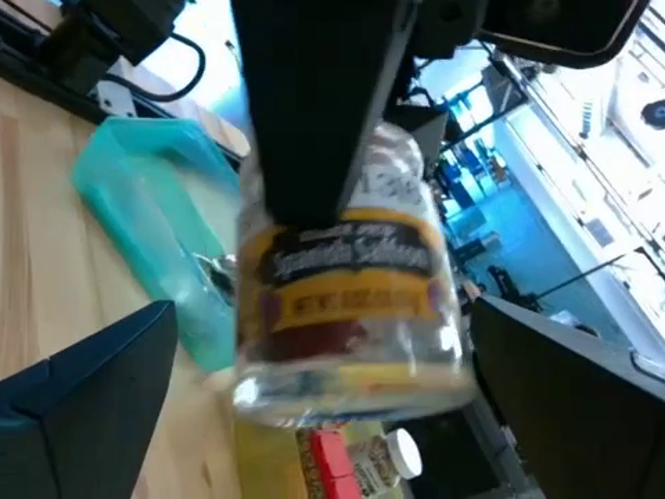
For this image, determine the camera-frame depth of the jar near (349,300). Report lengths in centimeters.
7.2
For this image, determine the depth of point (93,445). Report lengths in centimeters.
6.8
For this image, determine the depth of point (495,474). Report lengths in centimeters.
256.7
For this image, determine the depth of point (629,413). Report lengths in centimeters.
7.3
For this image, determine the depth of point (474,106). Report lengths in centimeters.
409.8
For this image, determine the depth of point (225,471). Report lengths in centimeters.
38.0
